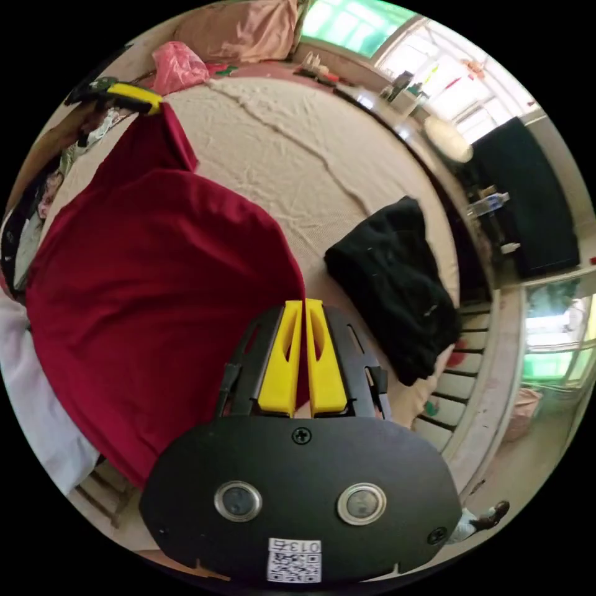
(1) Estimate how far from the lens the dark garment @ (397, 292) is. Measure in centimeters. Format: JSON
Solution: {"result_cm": 24.8}
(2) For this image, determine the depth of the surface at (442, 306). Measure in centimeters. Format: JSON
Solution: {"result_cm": 27.5}
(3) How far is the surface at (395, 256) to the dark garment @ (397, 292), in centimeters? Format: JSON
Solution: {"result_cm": 6.0}
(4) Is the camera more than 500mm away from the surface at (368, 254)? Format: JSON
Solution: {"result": false}
